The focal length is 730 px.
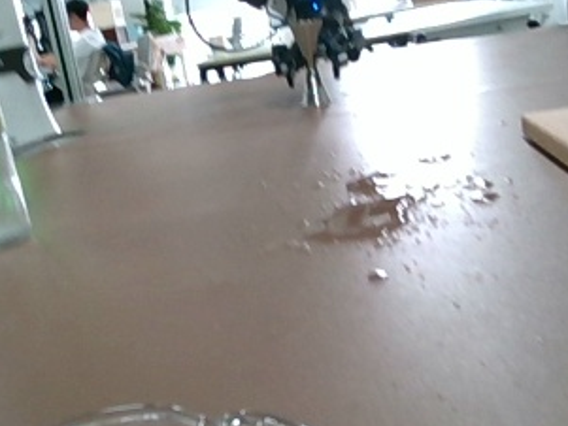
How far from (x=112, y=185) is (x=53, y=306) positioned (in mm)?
320

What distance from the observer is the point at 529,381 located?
26.1 centimetres

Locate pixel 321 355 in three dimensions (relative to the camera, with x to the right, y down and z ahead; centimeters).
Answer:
(1.5, 5.9, 30.4)

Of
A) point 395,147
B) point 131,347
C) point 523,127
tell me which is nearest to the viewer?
point 131,347

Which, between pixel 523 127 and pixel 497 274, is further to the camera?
pixel 523 127

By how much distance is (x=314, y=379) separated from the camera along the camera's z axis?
0.286 meters

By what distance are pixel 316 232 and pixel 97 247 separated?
0.525 ft

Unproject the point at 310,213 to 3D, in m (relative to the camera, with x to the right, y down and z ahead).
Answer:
(0.018, 0.001, 0.510)

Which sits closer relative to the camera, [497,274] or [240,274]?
[497,274]

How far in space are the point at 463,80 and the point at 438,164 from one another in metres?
0.495

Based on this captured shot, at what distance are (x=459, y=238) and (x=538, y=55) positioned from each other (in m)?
0.852

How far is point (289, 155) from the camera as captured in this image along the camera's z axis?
2.376 ft

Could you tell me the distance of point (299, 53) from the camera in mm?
1071

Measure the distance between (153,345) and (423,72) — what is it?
3.128ft

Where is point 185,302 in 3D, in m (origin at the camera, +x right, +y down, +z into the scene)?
(-0.052, 0.048, 0.385)

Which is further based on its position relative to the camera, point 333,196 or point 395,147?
point 395,147

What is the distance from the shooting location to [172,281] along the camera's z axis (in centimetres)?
42.2

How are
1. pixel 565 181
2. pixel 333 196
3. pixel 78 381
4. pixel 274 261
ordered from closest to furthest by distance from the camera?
pixel 78 381, pixel 274 261, pixel 565 181, pixel 333 196

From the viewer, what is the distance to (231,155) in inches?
30.51

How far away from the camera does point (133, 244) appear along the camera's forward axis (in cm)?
51.0

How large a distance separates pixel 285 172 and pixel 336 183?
0.080 m

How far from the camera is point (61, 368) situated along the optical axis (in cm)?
32.9

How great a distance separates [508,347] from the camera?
286mm
